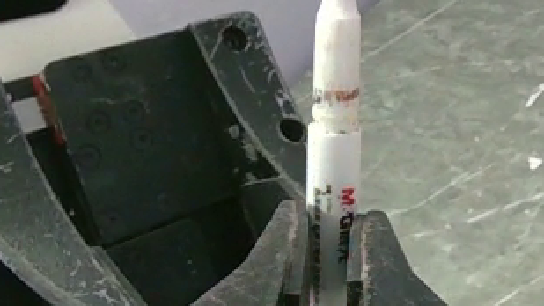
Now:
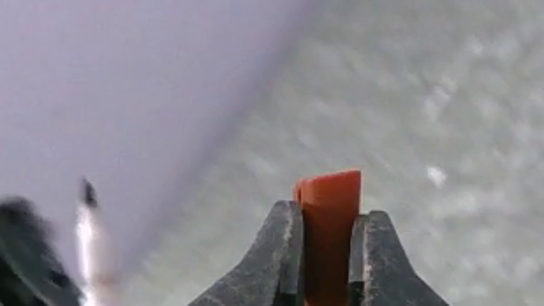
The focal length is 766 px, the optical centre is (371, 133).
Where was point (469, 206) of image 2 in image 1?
out of view
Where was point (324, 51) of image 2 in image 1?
[410, 19]
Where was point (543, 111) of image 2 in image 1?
out of view
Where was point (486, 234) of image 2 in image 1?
out of view
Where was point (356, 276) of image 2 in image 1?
on the gripper
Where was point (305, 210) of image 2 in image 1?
on the gripper
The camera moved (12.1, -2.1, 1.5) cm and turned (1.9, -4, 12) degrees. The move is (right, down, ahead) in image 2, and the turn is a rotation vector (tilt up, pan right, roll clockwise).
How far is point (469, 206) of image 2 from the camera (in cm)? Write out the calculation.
Same point in image 1: out of view, so can't triangulate
Depth ~ 52.2 cm
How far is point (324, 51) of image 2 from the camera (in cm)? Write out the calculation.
Same point in image 1: (410, 19)
Lens distortion: small
With the camera's turn undone = (410, 19) rotated by (-1.9, 4, -12) degrees = (441, 33)
Disparity in x = 441 - 324 = 117 px
Pixels from centre = 441 - 371 = 70 px
Depth = (focal length * move right - pixels from centre * move ahead) / disparity = (766 * 12.1 - 70 * 1.5) / 117 = (9268.6 - 105) / 117 = 9163.6 / 117 = 78.3 cm
